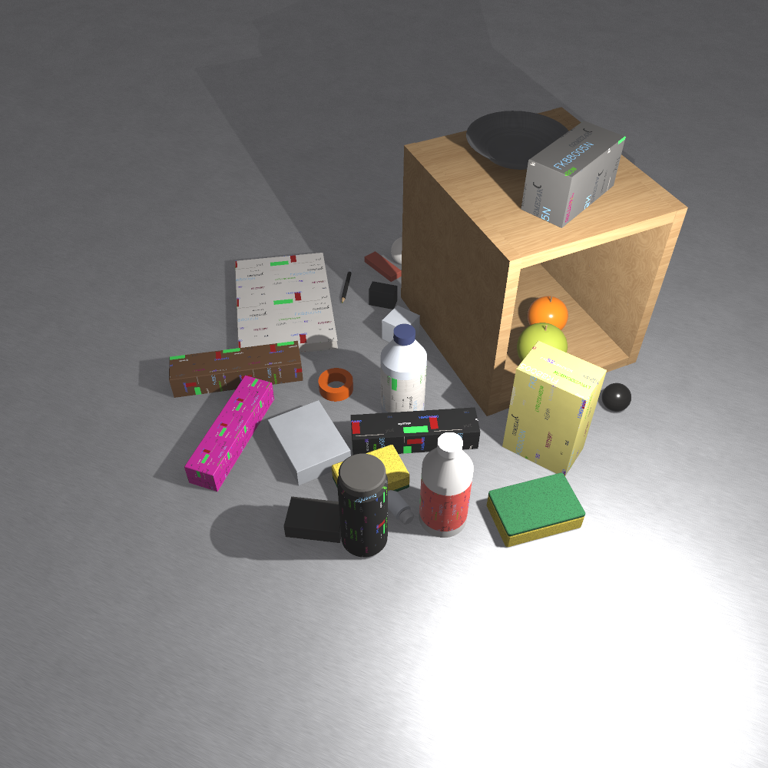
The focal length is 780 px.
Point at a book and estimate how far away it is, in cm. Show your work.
Position in the image: (285, 302)
Edges: (237, 309), (330, 300)
Size in the image = √((330 - 237)² + (309 - 300)²) = 93 px
Physical size ≈ 15.6 cm
Depth = focal length · physical size / size in the image = 780 · 15.6 / 93 = 130.8 cm
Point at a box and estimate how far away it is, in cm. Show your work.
Position in the image: (234, 368)
Edges: (169, 377), (300, 360)
Size in the image = √((300 - 169)² + (377 - 360)²) = 132 px
Physical size ≈ 19.6 cm
Depth = focal length · physical size / size in the image = 780 · 19.6 / 132 = 115.8 cm
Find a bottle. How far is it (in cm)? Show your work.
Position in the image: (445, 487)
Edges: (421, 483), (471, 486)
Size in the image = √((471 - 421)² + (486 - 483)²) = 50 px
Physical size ≈ 6.1 cm
Depth = focal length · physical size / size in the image = 780 · 6.1 / 50 = 95.2 cm
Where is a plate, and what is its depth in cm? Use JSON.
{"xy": [513, 137], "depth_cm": 114.2}
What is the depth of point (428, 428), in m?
1.094
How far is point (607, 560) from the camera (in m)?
0.997
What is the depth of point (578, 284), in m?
1.288
